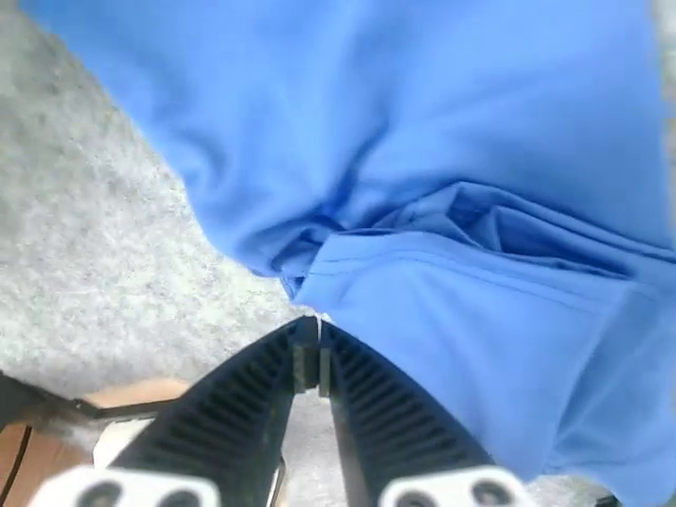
the blue shirt near 475,160 distance from viewpoint (cm)	16.1
point 505,172 z distance from camera (cm)	16.4
distance camera to point 407,409 (cm)	9.6
range to point 351,431 (cm)	9.2
depth reading for point 47,24 (cm)	13.6
point 213,285 z-depth (cm)	20.5
est. distance point 77,169 to the blue shirt near 475,160 (cm)	14.6
